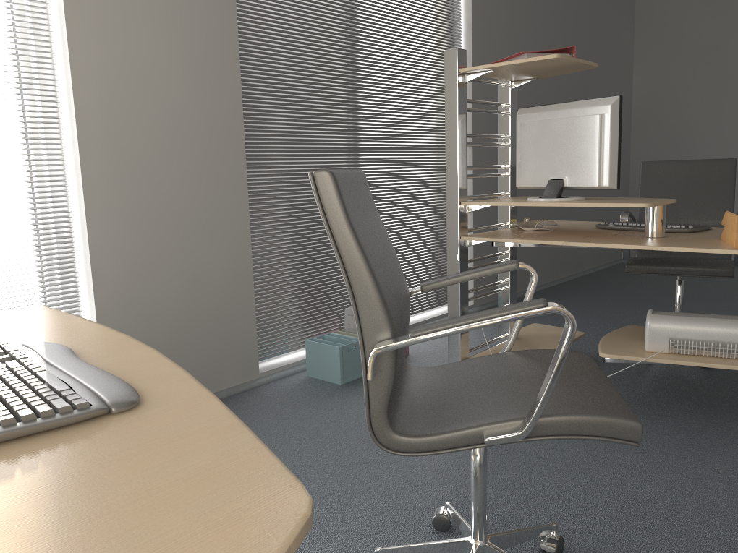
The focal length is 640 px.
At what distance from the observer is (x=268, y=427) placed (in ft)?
8.78

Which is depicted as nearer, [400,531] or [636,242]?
[400,531]

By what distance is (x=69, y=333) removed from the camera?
4.32ft

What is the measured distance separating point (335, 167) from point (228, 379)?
52.1 inches

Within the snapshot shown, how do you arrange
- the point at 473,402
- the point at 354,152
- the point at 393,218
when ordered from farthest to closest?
the point at 393,218, the point at 354,152, the point at 473,402

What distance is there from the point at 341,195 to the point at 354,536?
1.08m

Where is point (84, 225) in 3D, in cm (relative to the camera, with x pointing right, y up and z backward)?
(-112, 20, -253)

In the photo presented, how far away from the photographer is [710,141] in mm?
6307

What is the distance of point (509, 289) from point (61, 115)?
223 cm

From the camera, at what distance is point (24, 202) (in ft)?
8.24

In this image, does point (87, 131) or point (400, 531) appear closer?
point (400, 531)

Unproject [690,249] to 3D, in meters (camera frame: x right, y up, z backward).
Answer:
(1.15, 0.10, -2.30)

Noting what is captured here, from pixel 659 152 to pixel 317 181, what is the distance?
6.30 m

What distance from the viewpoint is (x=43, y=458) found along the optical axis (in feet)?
2.37

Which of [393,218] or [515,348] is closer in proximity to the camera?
[515,348]

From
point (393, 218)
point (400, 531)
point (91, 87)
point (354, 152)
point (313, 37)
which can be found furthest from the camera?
point (393, 218)

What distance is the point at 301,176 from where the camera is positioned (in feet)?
11.3

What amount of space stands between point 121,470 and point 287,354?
114 inches

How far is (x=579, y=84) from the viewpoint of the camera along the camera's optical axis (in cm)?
574

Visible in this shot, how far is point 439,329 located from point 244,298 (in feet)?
6.66

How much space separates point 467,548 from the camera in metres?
1.61

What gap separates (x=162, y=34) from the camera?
106 inches

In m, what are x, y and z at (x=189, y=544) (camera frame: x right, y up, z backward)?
(-0.15, -0.23, -0.54)
